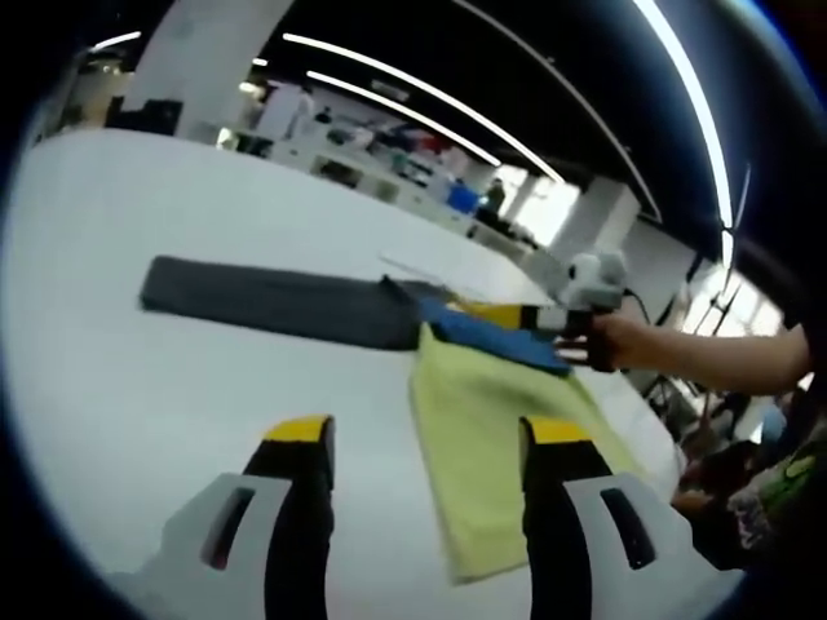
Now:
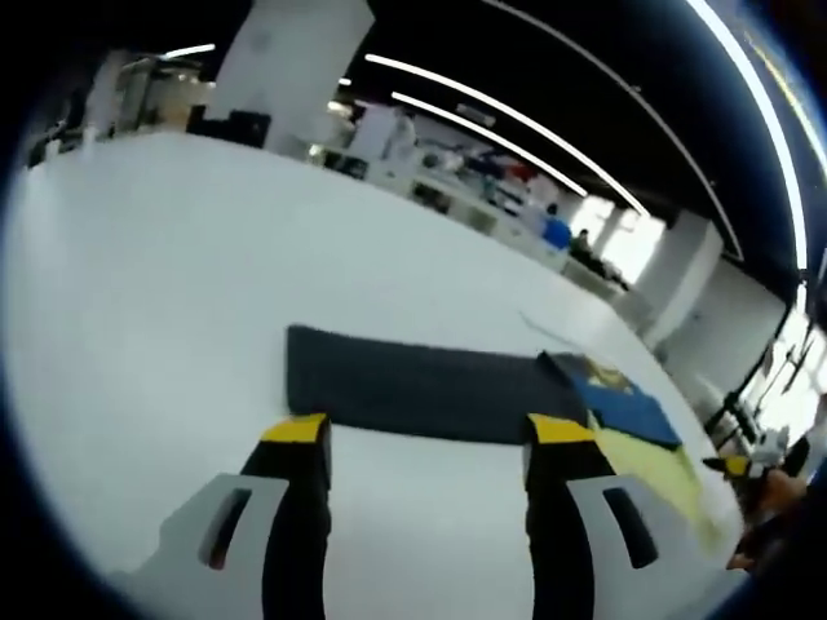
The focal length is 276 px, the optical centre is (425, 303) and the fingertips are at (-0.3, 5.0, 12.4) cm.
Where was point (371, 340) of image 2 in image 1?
[229, 266]
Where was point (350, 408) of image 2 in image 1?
[191, 306]
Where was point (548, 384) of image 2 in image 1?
[387, 301]
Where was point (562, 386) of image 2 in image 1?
[399, 303]
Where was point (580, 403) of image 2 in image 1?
[416, 316]
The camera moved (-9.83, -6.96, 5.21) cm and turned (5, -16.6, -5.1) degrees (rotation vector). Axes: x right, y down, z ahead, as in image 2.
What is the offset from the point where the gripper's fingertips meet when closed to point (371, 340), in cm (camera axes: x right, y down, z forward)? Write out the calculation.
In image 1: (229, 266)
Lens distortion: too large to triangulate
Depth by eye ≈ 25.0 cm
Right of the camera ≈ -5.0 cm
Down from the camera ≈ 3.5 cm
Offset = (right, down, depth) − fingertips = (-5.0, 3.5, 25.0) − (-0.3, 5.0, 12.4) = (-4.7, -1.5, 12.6) cm
Would the fingertips close on that exact spot? no
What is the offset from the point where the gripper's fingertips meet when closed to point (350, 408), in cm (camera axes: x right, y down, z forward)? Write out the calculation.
In image 1: (191, 306)
Lens distortion: too large to triangulate
Depth by eye ≈ 17.8 cm
Right of the camera ≈ -5.2 cm
Down from the camera ≈ 7.4 cm
Offset = (right, down, depth) − fingertips = (-5.2, 7.4, 17.8) − (-0.3, 5.0, 12.4) = (-4.9, 2.4, 5.4) cm
Would the fingertips close on that exact spot? no
